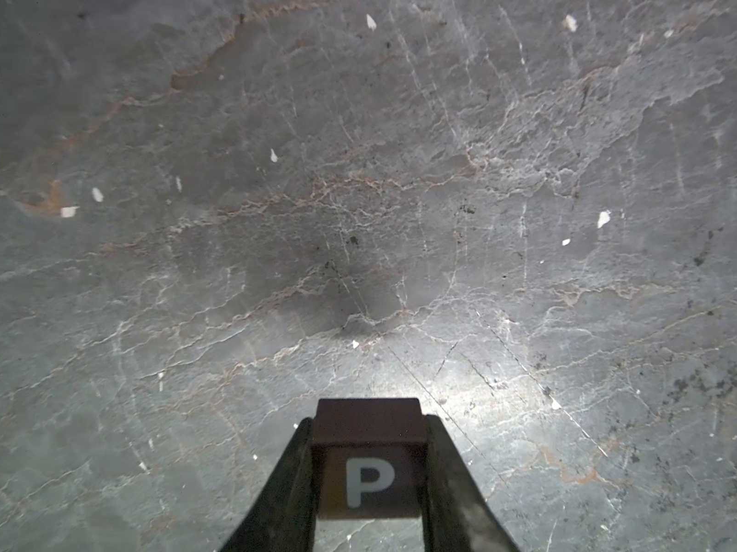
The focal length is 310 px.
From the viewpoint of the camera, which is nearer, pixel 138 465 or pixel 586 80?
pixel 586 80

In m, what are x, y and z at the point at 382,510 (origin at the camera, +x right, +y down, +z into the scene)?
(0.004, 0.059, 0.085)

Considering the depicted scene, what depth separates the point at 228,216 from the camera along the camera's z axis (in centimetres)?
12.2

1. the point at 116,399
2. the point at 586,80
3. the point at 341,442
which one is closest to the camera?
the point at 341,442

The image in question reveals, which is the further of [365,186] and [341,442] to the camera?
[365,186]

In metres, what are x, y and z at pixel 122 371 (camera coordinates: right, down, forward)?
(-0.108, 0.039, 0.138)

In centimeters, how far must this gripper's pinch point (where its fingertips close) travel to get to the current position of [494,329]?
6.6

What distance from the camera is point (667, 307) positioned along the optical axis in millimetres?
125

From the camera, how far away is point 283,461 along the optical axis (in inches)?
2.97

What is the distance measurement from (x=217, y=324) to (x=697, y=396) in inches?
8.14

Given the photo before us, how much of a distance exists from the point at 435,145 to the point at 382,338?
0.245ft

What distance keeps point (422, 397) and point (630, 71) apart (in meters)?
0.140

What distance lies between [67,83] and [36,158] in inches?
1.19

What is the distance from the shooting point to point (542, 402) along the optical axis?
135mm

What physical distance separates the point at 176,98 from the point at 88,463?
16.0 centimetres

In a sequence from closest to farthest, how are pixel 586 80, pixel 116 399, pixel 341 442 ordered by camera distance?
1. pixel 341 442
2. pixel 586 80
3. pixel 116 399

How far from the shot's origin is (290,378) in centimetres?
13.6

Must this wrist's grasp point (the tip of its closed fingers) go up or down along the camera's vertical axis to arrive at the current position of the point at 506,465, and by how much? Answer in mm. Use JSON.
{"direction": "down", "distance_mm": 33}

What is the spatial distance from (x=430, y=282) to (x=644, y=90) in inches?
3.94

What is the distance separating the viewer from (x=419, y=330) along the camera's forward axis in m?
0.129

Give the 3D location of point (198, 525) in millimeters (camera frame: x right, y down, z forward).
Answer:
(-82, 113, 154)

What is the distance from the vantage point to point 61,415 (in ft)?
0.470

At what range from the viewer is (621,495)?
14.4 cm

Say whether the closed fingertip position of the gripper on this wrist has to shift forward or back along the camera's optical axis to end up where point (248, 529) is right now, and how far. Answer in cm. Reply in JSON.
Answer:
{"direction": "back", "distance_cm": 3.8}

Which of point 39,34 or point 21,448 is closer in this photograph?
point 39,34

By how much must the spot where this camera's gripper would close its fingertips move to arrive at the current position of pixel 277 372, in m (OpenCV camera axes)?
(-0.040, -0.008, 0.038)

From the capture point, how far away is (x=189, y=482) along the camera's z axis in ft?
0.490
